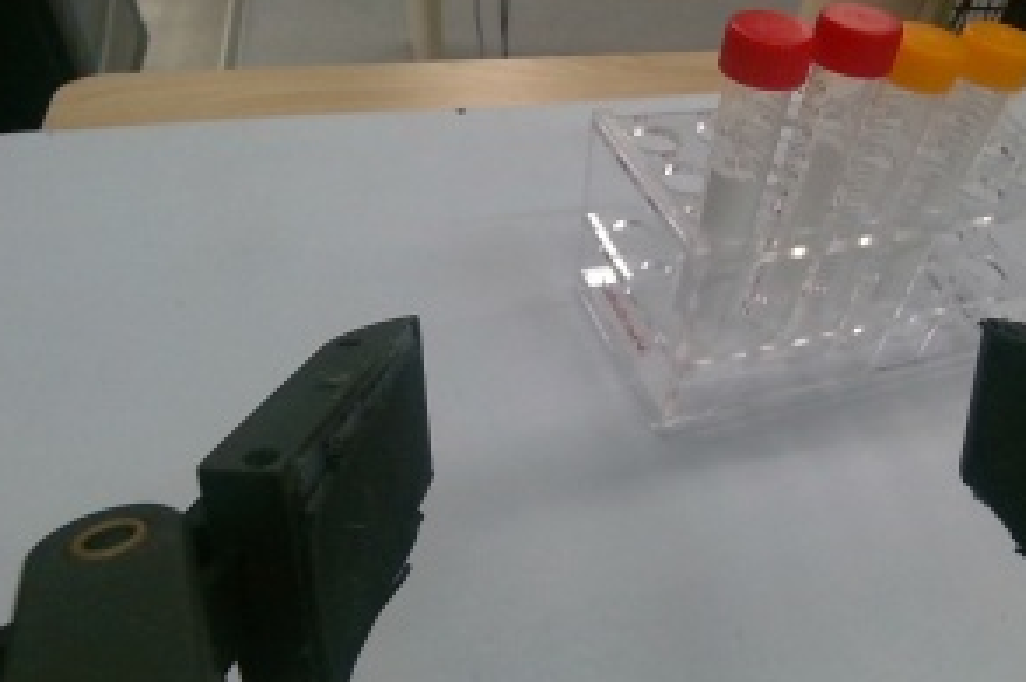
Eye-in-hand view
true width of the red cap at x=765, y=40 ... 2.0 centimeters.
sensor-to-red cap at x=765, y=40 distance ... 17.3 centimeters.
